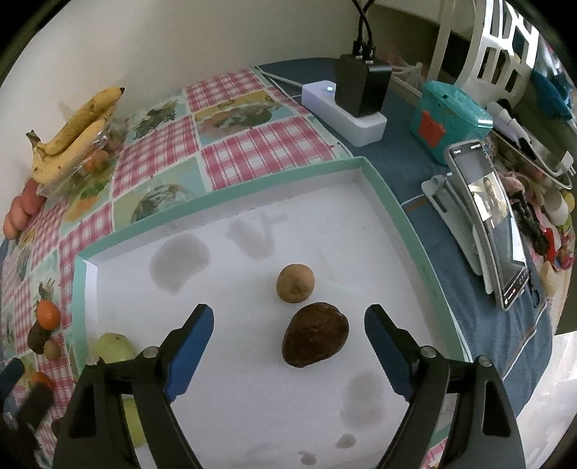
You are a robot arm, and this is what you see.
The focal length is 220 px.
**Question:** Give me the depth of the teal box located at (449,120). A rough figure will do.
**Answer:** 16 cm.

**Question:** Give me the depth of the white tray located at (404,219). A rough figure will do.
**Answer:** 15 cm.

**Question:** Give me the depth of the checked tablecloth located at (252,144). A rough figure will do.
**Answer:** 21 cm.

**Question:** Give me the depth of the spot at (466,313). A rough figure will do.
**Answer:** 14 cm.

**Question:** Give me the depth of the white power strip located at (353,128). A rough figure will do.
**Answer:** 20 cm.

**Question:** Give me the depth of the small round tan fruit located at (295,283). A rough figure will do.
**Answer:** 14 cm.

